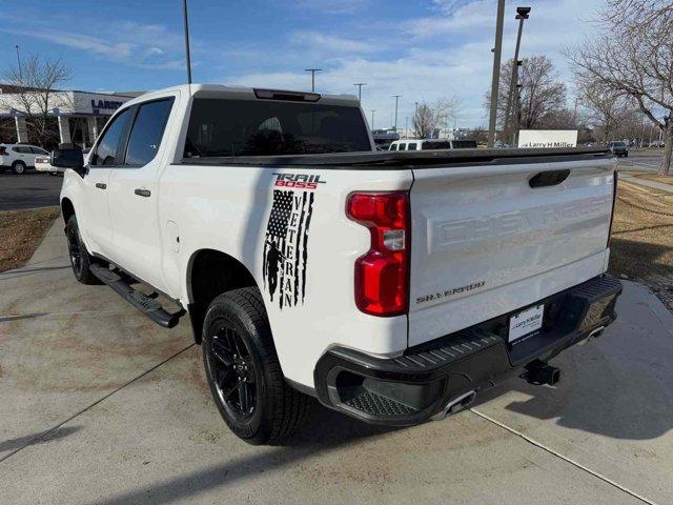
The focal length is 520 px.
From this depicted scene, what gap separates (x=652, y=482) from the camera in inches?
105

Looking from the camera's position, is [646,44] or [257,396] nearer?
[257,396]

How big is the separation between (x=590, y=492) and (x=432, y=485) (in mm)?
782

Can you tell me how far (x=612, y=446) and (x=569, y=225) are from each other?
4.33 ft

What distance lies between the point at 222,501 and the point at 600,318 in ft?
7.63

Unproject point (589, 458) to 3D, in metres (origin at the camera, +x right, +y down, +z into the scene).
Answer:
(1.40, 1.14, 2.88)

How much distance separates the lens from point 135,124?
423 centimetres

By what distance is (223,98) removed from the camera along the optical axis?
3744 mm

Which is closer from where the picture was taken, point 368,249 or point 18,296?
point 368,249

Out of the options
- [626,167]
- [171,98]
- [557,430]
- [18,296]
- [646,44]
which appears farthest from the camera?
[626,167]

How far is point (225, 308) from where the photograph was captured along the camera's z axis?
9.20 ft

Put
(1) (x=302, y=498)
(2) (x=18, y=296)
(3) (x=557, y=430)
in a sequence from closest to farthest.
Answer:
1. (1) (x=302, y=498)
2. (3) (x=557, y=430)
3. (2) (x=18, y=296)

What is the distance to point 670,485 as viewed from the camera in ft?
8.70

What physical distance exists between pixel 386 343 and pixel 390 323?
0.27 feet

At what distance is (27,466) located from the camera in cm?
279

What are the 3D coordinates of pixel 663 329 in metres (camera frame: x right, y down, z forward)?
(2.95, 0.70, 4.68)

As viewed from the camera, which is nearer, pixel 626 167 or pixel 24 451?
pixel 24 451

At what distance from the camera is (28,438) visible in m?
3.04

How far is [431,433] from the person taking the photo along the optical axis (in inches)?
123

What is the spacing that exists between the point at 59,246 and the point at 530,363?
7720mm

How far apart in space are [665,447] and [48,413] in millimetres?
3735

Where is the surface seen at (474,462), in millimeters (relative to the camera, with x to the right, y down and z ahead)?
(758, 1149, 2840)

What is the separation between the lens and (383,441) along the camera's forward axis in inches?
120
